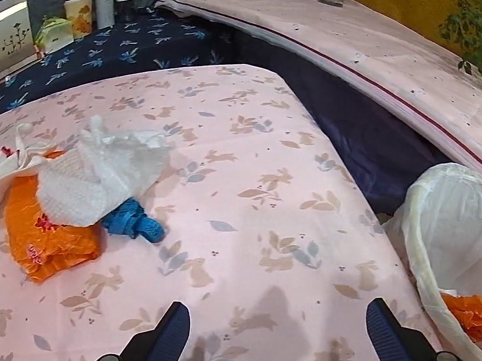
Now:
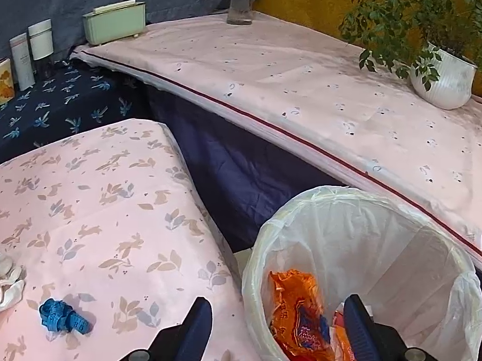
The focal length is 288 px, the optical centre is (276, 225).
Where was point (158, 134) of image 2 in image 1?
[282, 83]
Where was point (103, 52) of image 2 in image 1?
[200, 3]
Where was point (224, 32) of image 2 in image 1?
[321, 8]
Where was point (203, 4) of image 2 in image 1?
out of view
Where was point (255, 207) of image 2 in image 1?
hidden
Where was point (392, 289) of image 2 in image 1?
[481, 277]
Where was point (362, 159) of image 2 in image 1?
out of view
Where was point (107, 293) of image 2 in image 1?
[252, 224]
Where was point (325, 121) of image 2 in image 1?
[447, 107]
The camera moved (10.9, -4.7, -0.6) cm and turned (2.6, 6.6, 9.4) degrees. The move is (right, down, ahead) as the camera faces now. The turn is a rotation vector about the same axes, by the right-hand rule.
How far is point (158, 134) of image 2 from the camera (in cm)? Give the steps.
In image 1: (282, 83)
Lens distortion: too large to triangulate
Estimated depth ≈ 39.0 cm
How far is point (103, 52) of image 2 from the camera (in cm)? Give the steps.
In image 1: (200, 3)
Lens distortion: too large to triangulate
Estimated depth ≈ 55.8 cm
